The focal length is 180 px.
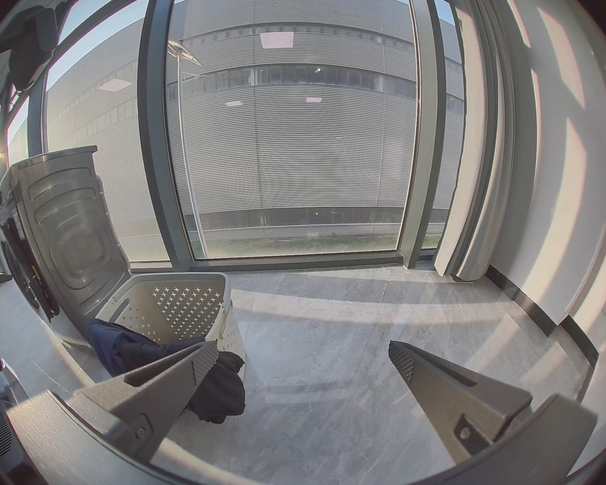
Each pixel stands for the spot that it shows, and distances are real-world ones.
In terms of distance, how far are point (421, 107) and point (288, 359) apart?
1430 mm

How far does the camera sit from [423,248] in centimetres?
120.7

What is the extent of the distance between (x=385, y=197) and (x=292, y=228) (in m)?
0.614

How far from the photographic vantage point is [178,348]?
27.5 cm

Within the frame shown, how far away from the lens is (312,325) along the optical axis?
74.9cm

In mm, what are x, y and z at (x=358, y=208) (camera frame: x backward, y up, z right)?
(-1102, 212, 337)

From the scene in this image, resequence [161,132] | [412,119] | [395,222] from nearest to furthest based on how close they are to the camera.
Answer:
[161,132]
[412,119]
[395,222]

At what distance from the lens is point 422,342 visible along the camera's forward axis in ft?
2.065

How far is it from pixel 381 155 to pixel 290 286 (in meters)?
0.908

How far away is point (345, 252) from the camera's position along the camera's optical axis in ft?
4.023

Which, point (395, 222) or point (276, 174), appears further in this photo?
point (395, 222)

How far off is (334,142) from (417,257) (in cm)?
87.0

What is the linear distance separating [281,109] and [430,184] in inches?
34.86

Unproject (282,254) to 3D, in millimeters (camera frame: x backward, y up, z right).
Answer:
(-1193, -78, -129)

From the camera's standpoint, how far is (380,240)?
47.79 inches

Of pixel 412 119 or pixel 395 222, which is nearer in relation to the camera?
pixel 412 119

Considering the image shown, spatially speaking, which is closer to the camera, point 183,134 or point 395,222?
point 183,134

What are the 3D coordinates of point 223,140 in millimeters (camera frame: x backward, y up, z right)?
(-862, 543, -414)

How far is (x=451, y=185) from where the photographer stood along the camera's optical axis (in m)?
0.975

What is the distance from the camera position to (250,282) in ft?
3.346

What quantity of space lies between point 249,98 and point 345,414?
4.473ft

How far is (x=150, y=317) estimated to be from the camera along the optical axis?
50.5 centimetres

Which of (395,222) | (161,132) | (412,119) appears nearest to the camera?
(161,132)
